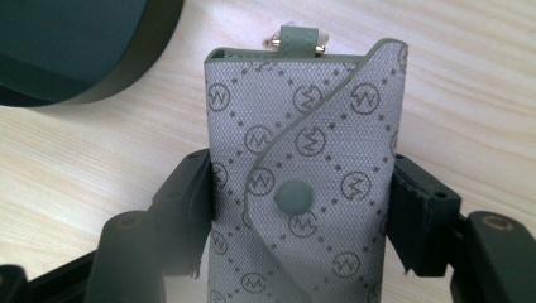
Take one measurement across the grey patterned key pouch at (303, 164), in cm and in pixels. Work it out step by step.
True size ≈ 5.2 cm
Opposite edges: (213, 164), (393, 164)
Size in the image = 393 - 213 = 180 px
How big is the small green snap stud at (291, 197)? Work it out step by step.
True size ≈ 1.0 cm
Opposite edges: (274, 197), (311, 197)
Size in the image = 311 - 274 = 37 px
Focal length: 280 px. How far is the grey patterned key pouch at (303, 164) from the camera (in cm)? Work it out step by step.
Depth = focal length × true size / size in the image = 280 × 5.2 / 180 = 8.1 cm
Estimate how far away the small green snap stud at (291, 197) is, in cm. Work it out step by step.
Depth = focal length × true size / size in the image = 280 × 1.0 / 37 = 7.6 cm
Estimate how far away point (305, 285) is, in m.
0.081
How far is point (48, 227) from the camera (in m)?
0.177
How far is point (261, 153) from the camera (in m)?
0.077
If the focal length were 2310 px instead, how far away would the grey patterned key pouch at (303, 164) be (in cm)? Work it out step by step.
Depth = focal length × true size / size in the image = 2310 × 5.2 / 180 = 66.7 cm
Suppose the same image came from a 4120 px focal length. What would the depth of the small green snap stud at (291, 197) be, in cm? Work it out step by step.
Depth = focal length × true size / size in the image = 4120 × 1.0 / 37 = 111.4 cm
